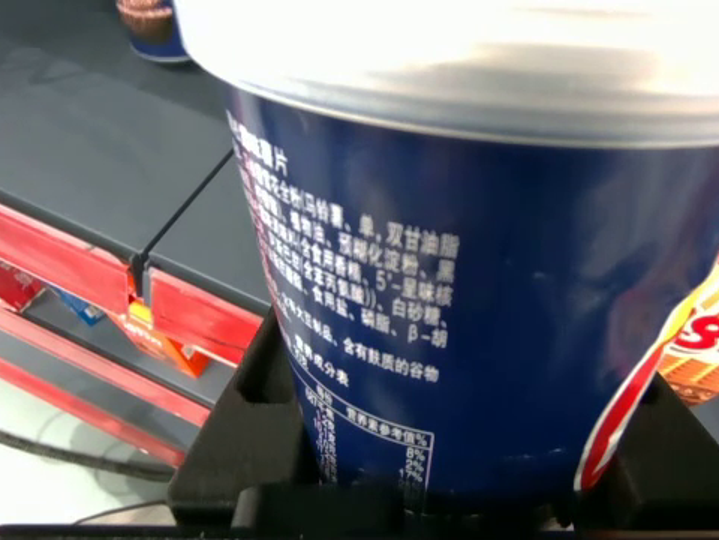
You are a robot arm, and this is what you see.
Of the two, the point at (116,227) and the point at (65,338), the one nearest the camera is the point at (116,227).
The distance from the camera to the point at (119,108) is 13.9 in.
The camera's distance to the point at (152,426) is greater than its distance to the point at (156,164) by 27.1 in.
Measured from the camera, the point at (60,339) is 28.4 in away.
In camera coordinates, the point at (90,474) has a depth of 42.3 in.
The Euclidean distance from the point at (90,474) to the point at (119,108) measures 38.9 in.
